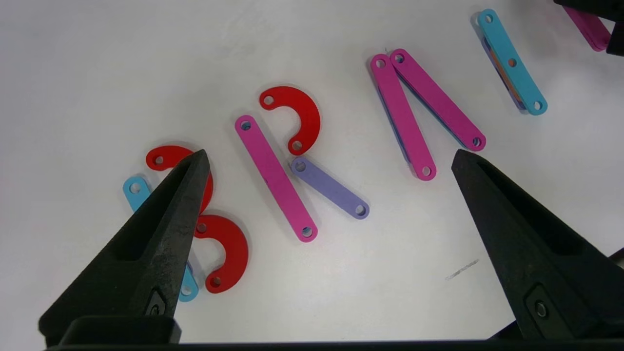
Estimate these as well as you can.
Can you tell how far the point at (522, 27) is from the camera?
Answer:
33 cm
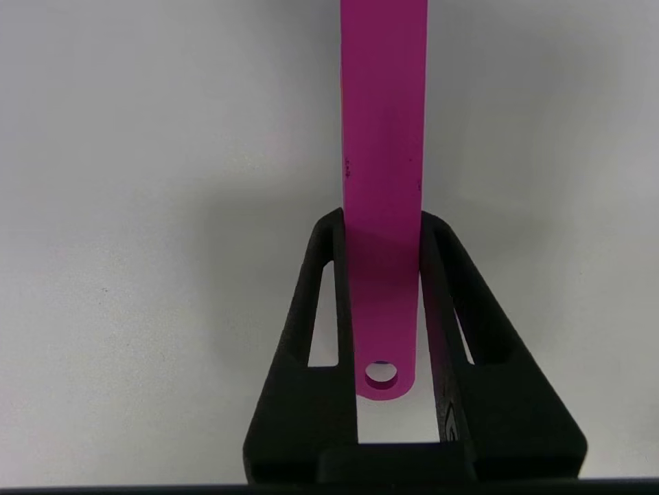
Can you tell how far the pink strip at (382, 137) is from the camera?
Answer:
10 cm
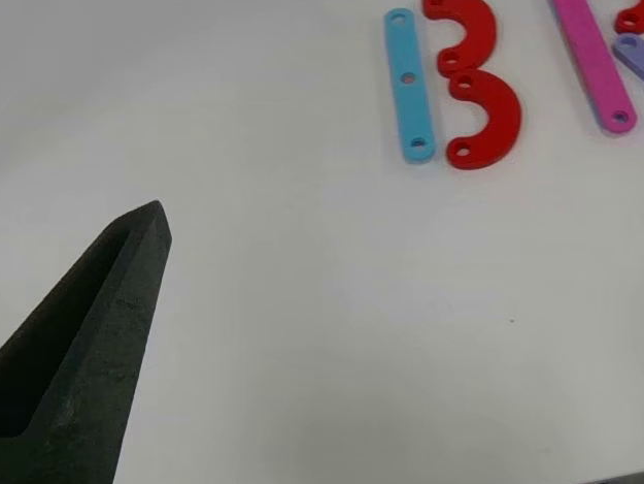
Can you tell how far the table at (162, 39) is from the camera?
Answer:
48 cm
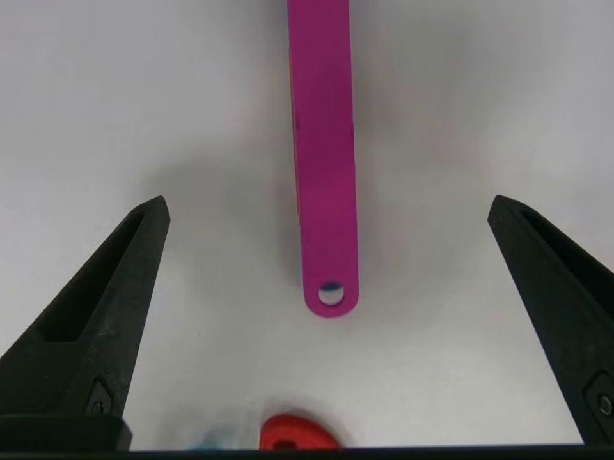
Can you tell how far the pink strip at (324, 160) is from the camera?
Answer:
13 cm
